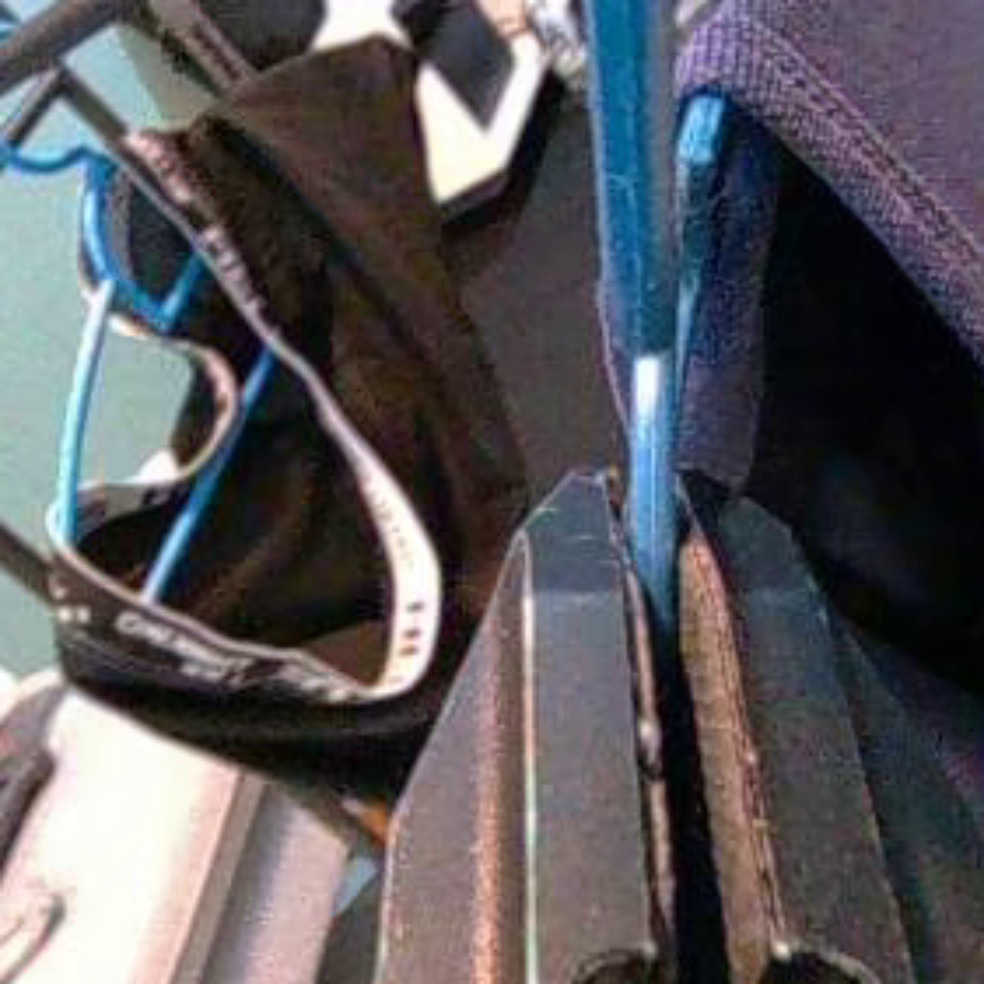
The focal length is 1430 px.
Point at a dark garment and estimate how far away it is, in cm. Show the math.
Pixel: (302, 642)
Edges: (249, 766), (377, 45)
Apparent size = √((377 - 249)² + (766 - 45)²) = 732 px
Real size ≈ 32.8 cm
Depth = focal length × real size / apparent size = 1430 × 32.8 / 732 = 64.1 cm
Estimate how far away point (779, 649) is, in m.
0.08
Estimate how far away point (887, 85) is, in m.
0.12
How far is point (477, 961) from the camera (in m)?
0.07
